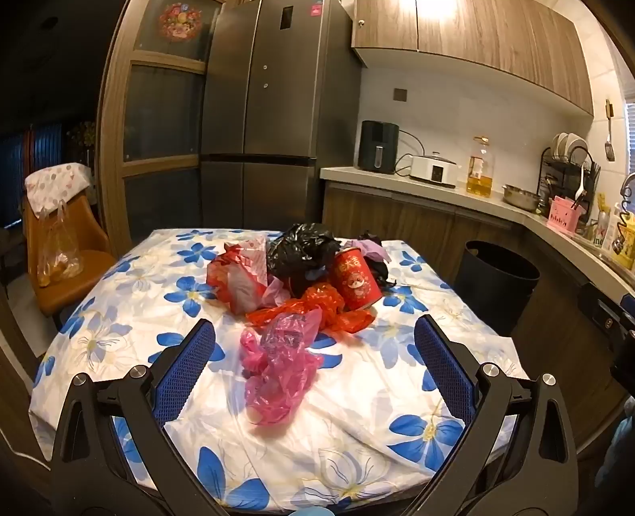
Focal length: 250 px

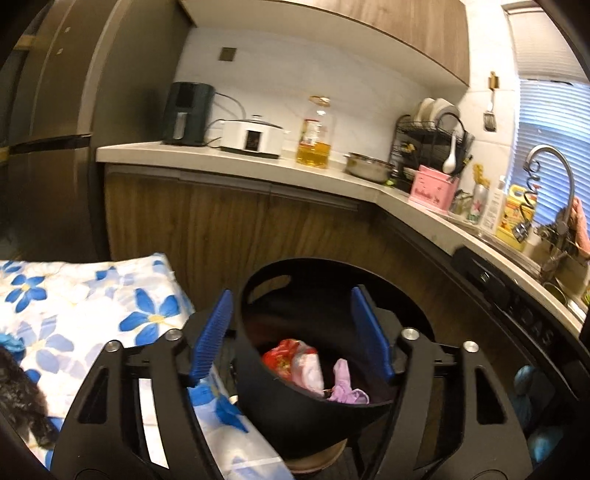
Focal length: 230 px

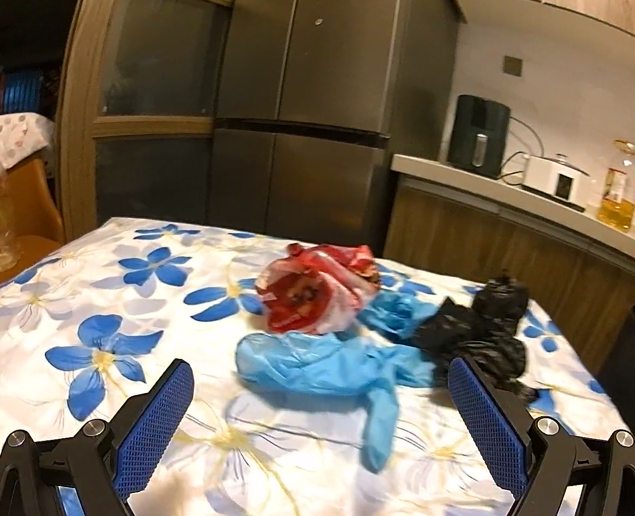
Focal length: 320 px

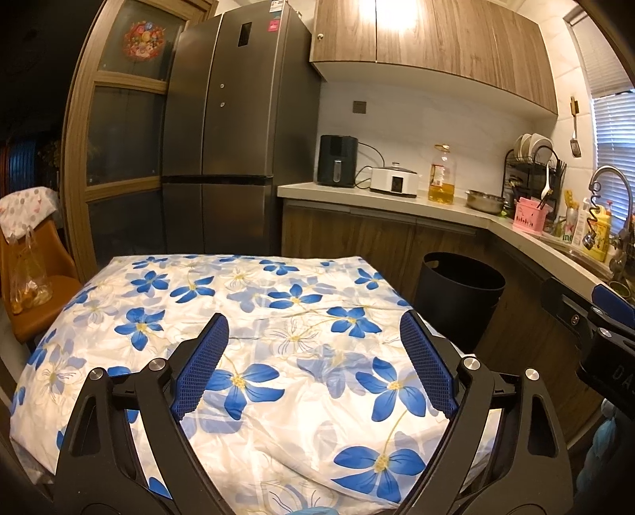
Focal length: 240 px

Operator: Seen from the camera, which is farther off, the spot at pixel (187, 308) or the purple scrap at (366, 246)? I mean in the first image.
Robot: the purple scrap at (366, 246)
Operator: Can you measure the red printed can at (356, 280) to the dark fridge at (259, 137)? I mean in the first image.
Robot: 94.9 centimeters
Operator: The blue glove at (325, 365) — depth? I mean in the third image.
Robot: 19.8 centimeters
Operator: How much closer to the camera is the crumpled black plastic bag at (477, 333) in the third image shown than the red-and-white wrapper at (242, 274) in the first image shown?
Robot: 7.4 centimeters
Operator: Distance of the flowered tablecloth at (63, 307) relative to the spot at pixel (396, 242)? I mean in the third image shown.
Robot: 90.3 centimeters
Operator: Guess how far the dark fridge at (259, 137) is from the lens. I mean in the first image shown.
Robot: 101.3 centimeters
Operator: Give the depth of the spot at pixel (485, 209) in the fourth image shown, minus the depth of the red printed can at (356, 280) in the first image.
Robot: 76.5 centimeters
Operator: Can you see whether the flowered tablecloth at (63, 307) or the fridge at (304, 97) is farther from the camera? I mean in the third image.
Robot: the fridge
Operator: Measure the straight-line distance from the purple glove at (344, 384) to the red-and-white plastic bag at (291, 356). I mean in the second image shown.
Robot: 10.5 centimeters
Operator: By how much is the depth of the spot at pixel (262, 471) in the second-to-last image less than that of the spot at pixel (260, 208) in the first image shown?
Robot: 100.1 centimeters
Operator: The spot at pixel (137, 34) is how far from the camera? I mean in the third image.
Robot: 78.9 centimeters
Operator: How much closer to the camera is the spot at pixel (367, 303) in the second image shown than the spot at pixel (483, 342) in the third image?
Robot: 11.9 centimeters
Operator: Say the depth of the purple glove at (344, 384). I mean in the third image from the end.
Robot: 30.3 centimeters
